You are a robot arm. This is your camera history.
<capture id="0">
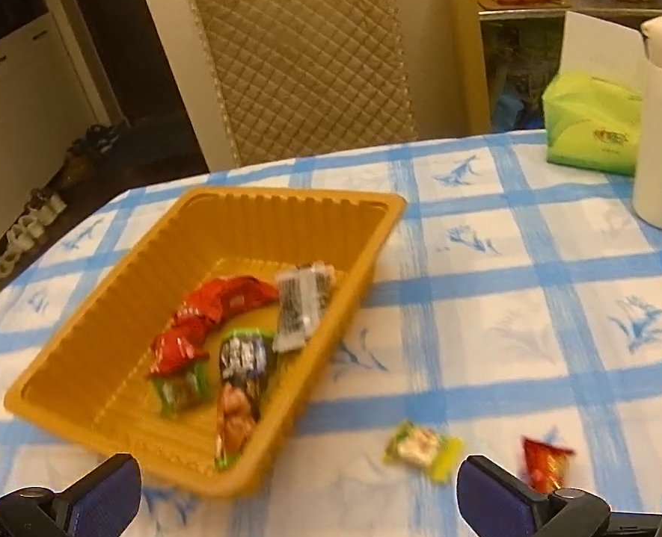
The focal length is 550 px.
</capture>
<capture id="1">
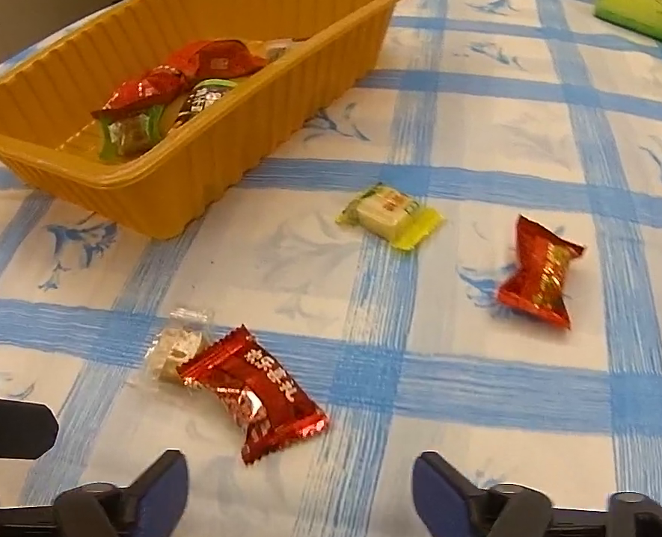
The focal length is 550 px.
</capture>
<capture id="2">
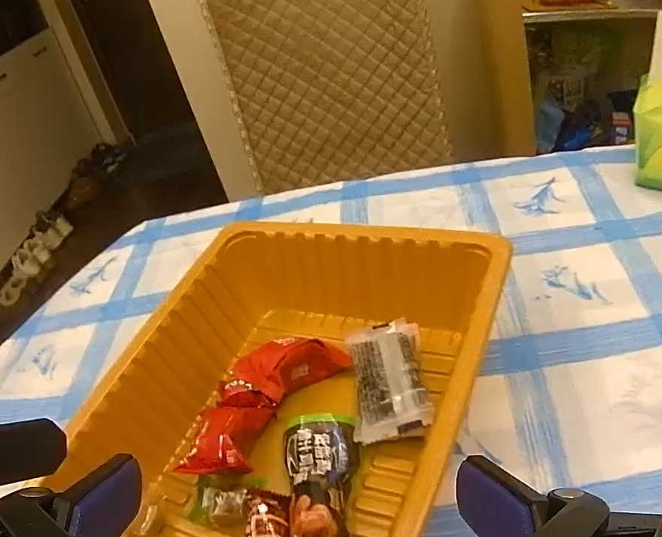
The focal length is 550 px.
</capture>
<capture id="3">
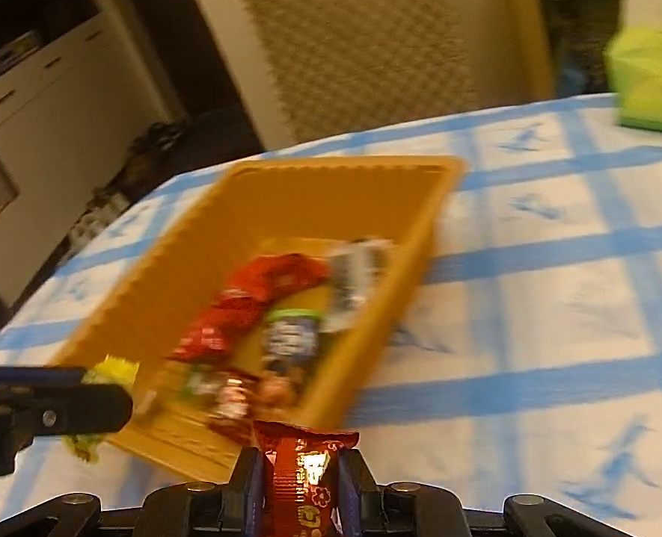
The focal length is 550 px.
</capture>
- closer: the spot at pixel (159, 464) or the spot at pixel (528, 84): the spot at pixel (159, 464)
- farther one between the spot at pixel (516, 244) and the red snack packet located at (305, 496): the spot at pixel (516, 244)
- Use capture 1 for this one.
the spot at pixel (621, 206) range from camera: 268mm
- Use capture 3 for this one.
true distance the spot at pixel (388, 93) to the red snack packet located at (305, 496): 1131mm
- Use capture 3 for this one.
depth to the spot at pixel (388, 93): 1167mm
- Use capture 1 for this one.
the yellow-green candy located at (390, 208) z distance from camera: 260mm
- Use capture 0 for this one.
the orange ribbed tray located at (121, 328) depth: 431mm
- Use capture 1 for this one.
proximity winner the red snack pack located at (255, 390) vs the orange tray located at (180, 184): the red snack pack
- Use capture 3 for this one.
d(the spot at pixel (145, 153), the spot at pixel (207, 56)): 695mm
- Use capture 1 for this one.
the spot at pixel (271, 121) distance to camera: 294mm
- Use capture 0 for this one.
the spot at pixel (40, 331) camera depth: 509mm
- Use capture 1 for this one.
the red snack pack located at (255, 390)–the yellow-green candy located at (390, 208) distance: 111mm
